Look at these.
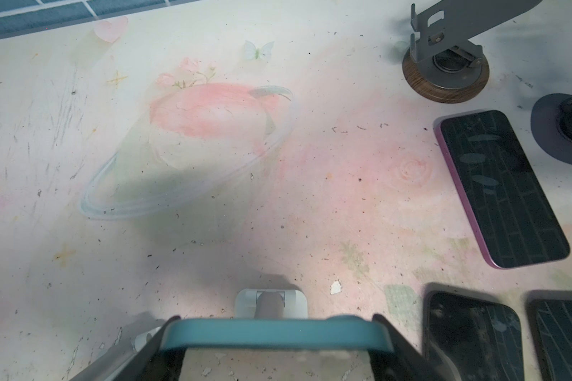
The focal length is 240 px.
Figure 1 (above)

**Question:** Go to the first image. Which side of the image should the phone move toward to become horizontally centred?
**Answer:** left

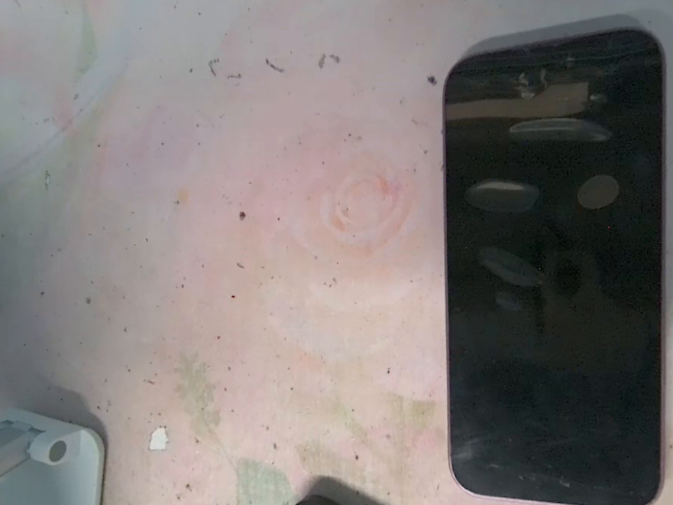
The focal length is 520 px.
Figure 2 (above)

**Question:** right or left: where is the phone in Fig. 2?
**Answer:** right

